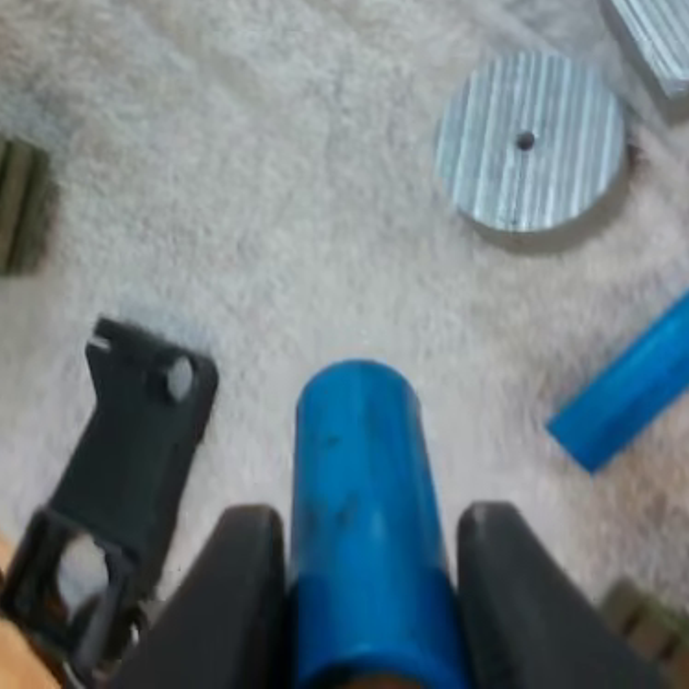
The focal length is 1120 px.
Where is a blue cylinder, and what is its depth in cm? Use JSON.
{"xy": [369, 573], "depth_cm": 9.7}
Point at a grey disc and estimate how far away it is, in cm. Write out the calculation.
Location: (529, 164)
Endpoints: (530, 52), (530, 249)
Apparent span = 249 - 52 = 197 px
True span ≈ 5.2 cm
Distance from the camera = focal length · true span / apparent span = 1120 · 5.2 / 197 = 29.6 cm
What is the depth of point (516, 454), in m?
0.302
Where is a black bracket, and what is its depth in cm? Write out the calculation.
Location: (116, 500)
Endpoints: (57, 486), (173, 528)
Apparent span = √((173 - 57)² + (528 - 486)²) = 123 px
True span ≈ 3.6 cm
Distance from the camera = focal length · true span / apparent span = 1120 · 3.6 / 123 = 32.8 cm
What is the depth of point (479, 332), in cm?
31.2
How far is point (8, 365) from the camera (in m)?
0.356
